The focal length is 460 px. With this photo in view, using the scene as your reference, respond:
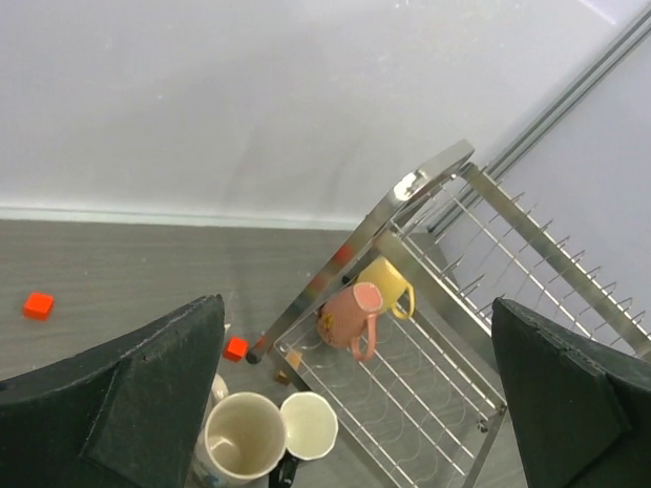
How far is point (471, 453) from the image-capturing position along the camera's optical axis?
79.1 cm

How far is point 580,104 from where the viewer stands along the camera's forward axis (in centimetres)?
85.4

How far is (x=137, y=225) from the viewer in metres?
0.772

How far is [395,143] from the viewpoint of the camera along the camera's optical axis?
85.0 centimetres

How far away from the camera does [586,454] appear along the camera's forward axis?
8.1 centimetres

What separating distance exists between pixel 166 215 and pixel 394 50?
466mm

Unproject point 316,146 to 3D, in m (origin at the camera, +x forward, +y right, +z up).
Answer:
(0.795, -0.013, 0.169)

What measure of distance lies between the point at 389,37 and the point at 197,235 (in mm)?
452

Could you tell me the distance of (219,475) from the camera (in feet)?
1.619

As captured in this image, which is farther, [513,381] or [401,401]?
[401,401]

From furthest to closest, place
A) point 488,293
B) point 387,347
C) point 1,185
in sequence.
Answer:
point 488,293 > point 387,347 > point 1,185

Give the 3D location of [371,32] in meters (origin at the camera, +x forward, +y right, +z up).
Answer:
(0.641, 0.066, 0.300)

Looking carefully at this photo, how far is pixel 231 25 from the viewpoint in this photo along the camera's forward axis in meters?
0.578

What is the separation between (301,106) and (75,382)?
0.678 meters

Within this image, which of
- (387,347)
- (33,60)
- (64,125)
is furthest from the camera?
(387,347)

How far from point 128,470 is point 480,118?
0.895 metres

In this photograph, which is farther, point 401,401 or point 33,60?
point 401,401

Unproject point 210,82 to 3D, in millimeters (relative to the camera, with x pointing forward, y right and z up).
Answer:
(634, -155, 220)

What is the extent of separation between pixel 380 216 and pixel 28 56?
1.435 ft

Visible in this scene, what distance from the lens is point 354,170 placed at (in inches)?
34.66

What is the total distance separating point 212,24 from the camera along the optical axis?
569mm

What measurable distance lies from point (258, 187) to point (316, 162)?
11.4 centimetres

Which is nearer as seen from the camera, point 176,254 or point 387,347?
point 176,254
